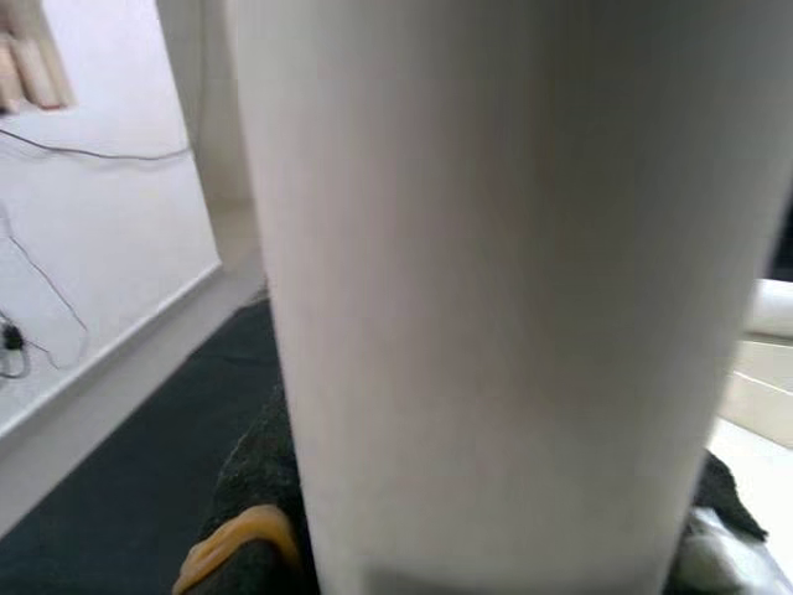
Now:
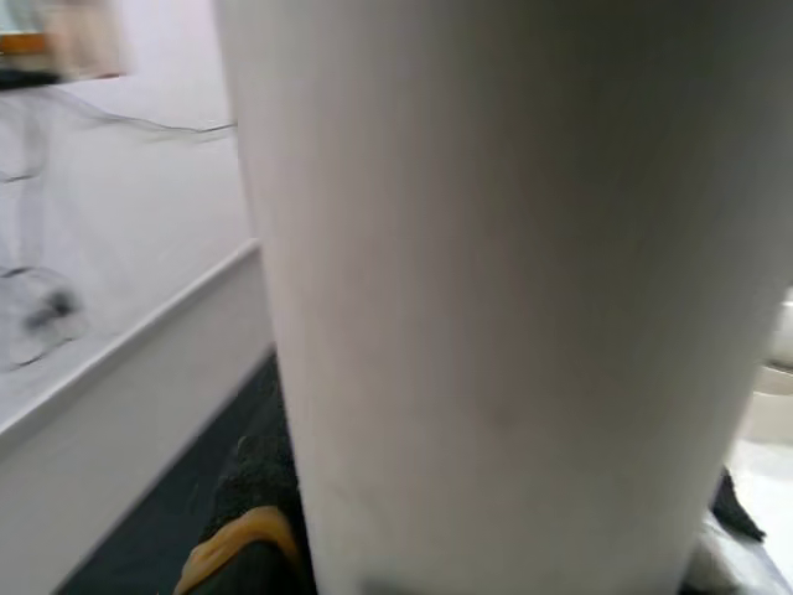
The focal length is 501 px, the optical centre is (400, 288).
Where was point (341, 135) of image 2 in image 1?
out of view
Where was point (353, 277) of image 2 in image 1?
out of view
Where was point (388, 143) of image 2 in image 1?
out of view
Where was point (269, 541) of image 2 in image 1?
on the gripper
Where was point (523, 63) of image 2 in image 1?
out of view
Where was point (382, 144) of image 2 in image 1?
out of view
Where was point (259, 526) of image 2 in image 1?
on the gripper
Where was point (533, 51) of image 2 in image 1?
out of view
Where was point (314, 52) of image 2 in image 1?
out of view
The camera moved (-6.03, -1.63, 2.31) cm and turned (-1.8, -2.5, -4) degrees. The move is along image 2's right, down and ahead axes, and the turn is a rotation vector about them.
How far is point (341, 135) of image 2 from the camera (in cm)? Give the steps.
Same point in image 1: out of view, so can't triangulate
Estimated depth ≈ 4.4 cm
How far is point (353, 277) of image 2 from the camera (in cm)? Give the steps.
Same point in image 1: out of view, so can't triangulate
Estimated depth ≈ 4.8 cm
